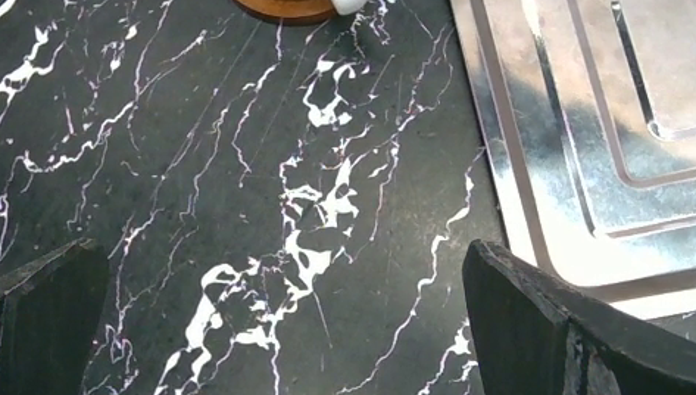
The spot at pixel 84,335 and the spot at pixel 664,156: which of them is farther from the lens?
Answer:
spot at pixel 664,156
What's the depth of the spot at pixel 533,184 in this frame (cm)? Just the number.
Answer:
34
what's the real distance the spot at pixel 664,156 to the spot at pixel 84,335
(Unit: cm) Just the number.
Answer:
30
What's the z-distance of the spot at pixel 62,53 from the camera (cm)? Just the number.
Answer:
39
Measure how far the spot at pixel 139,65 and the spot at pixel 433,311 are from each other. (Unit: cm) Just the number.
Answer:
23
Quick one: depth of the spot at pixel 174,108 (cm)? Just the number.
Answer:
37
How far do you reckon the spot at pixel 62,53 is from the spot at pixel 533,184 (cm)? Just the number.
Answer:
29
